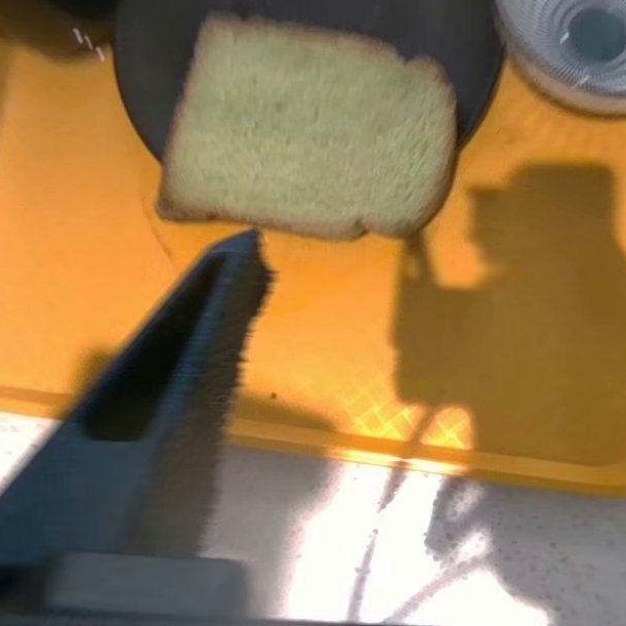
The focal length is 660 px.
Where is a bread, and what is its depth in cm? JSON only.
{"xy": [315, 127], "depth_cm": 30.6}
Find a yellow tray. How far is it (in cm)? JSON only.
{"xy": [465, 352], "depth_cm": 31.8}
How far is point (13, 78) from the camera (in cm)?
35.7
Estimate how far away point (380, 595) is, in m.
0.307
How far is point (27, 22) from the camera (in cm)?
30.9
